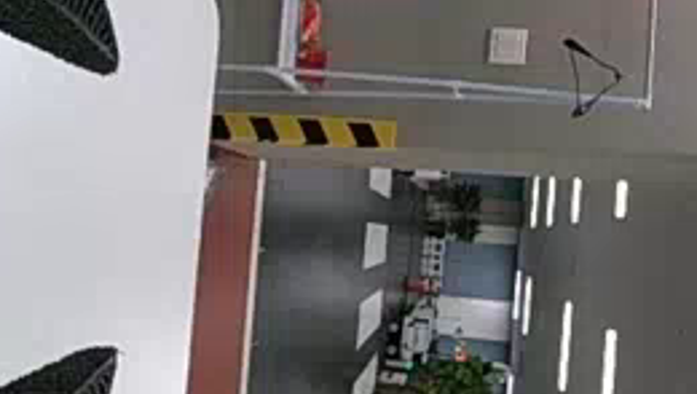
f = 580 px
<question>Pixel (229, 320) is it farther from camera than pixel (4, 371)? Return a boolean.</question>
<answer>true</answer>
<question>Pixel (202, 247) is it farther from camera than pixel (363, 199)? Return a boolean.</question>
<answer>false</answer>
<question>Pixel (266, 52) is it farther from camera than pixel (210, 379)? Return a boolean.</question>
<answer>false</answer>
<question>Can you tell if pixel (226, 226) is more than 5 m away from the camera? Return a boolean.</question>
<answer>false</answer>
